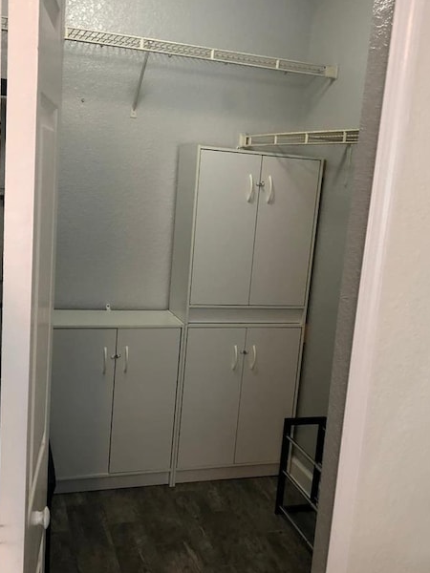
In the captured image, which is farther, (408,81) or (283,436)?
(283,436)

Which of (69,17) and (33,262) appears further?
(69,17)

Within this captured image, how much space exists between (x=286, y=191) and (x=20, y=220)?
2412mm

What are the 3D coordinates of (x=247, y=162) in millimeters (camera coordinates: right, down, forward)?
(160, -595, 3116)

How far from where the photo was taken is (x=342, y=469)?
1.58 meters

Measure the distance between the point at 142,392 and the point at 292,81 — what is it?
1.87 meters

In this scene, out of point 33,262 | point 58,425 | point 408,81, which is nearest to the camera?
point 33,262

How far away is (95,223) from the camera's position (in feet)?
11.0

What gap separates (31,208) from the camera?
903 millimetres

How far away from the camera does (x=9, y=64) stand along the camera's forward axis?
86 centimetres

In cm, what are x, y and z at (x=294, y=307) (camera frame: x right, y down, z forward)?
(42, 11, 334)

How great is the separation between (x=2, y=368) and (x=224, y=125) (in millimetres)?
2781

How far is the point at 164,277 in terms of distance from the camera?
11.5 ft

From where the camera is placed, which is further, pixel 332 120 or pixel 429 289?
pixel 332 120

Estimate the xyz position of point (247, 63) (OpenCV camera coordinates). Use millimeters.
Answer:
(153, -1026, 2997)

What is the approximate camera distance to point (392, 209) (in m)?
1.46

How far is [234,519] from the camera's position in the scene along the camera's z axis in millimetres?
3013

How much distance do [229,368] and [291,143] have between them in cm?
115

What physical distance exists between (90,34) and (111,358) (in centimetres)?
151

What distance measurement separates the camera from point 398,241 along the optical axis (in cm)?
148

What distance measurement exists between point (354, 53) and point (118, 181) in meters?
1.32

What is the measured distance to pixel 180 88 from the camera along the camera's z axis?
339 cm

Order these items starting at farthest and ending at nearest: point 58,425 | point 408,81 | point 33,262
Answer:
point 58,425 → point 408,81 → point 33,262
